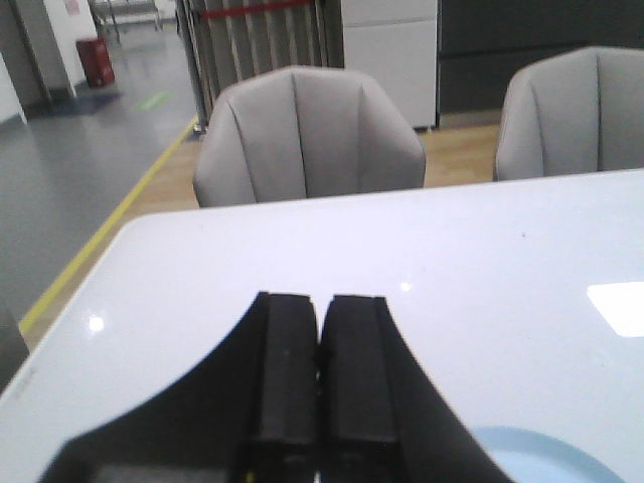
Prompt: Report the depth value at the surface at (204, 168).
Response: about 100.9 centimeters

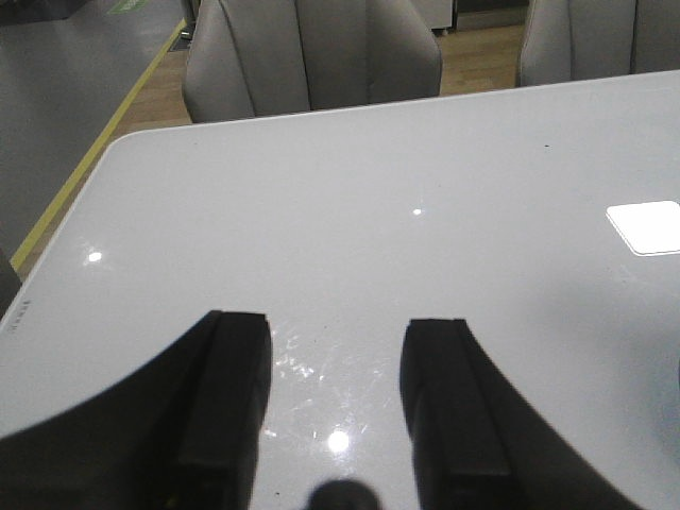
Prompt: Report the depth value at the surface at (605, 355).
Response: about 42.1 centimeters

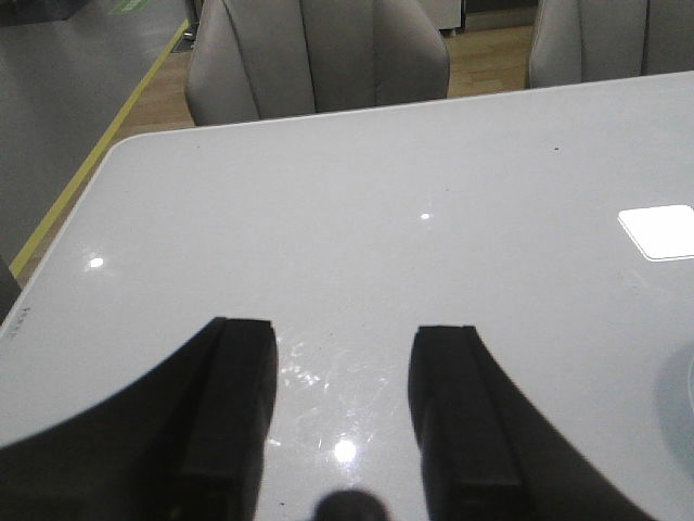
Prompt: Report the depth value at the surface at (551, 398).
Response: about 40.3 centimeters

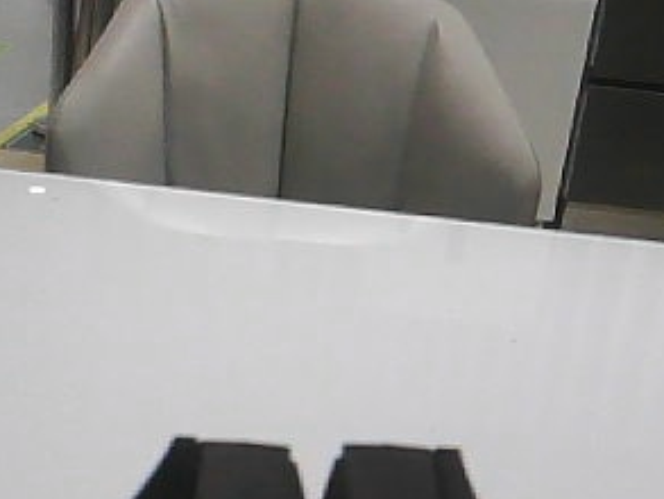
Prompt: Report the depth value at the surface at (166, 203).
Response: about 87.7 centimeters

